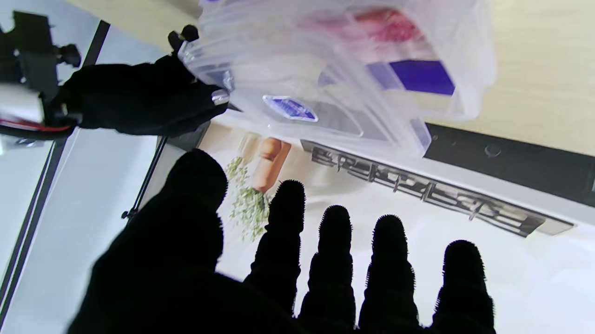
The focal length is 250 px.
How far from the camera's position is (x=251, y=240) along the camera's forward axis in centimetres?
58.3

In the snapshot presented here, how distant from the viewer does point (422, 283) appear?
0.405 metres

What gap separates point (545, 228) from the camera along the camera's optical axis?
35.5 cm

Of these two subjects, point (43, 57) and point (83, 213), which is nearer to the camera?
point (43, 57)

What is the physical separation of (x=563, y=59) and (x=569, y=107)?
0.094 meters

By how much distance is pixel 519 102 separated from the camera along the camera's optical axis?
0.898ft

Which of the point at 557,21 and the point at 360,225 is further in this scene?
the point at 360,225

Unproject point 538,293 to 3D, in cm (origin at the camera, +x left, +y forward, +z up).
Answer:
(-31.9, 33.8, -17.1)

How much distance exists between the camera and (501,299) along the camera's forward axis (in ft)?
1.160

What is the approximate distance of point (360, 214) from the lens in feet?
1.638

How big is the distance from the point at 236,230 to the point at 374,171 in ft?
1.144

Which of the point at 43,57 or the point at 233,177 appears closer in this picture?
the point at 43,57

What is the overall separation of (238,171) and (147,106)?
1.386 ft

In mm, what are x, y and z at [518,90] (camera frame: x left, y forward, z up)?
(-215, 250, 77)

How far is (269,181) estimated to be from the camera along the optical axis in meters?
0.602

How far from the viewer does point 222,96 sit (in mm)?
260

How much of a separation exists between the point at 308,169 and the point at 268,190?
10.9cm
